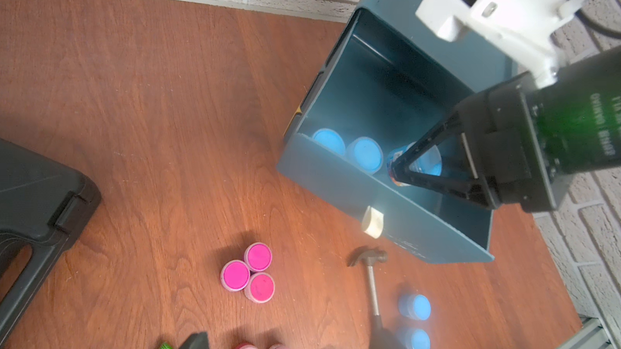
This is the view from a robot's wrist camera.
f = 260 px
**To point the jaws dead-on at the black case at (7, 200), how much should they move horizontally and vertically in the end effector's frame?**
Left 0.254 metres, then down 0.023 metres.

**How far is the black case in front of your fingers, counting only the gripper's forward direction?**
Roughly 0.142 metres.

